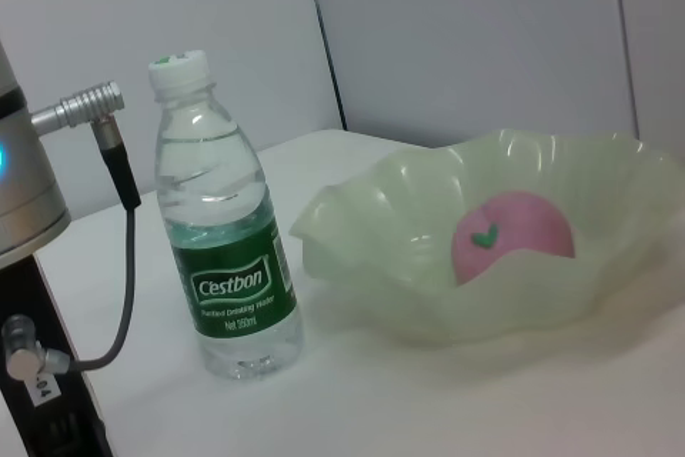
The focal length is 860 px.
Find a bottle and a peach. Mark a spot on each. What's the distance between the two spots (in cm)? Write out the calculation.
Bottle: pixel (224, 234), depth ≈ 44.7 cm
Peach: pixel (510, 234), depth ≈ 46.8 cm
Offset across the image ≈ 15.4 cm
Depth offset = 46.8 − 44.7 = 2.1 cm
Distance = √(offset across the image² + depth offset²) = √(15.4² + 2.1²) = 15.5 cm
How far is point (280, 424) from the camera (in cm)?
42.7
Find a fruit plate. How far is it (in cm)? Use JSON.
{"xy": [387, 250], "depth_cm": 55.4}
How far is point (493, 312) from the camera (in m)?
0.43
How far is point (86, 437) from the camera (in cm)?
33.3
